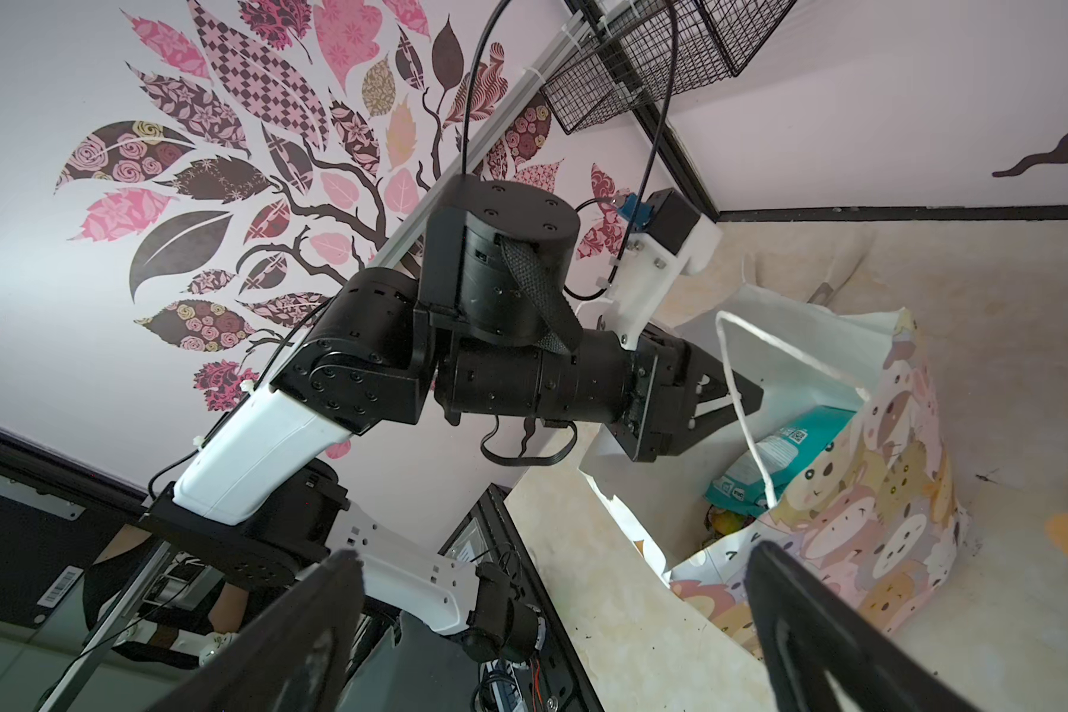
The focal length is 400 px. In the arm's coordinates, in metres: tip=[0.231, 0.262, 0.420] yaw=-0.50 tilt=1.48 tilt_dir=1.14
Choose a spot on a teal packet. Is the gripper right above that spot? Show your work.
Teal packet: at (792, 446)
Where the gripper would land: below the image
Error right in the image ≈ 0.059 m
Error up in the image ≈ 0.194 m
Image right, in the arm's axes = (cos(yaw), sin(yaw)) = (cos(-0.50), sin(-0.50)) = (0.878, -0.479)
Image up, in the arm's axes = (-sin(yaw), cos(yaw)) = (0.479, 0.878)
Move = error right · image right + error up · image up = 0.059 · (0.878, -0.479) + 0.194 · (0.479, 0.878) = (0.145, 0.142) m
New position = tip + move = (0.231, 0.262) + (0.145, 0.142) = (0.376, 0.404) m
Length of the move = √(0.145² + 0.142²) = 0.203 m
Lined up (within 0.02 m)? 0.203 ≥ 0.02, so no
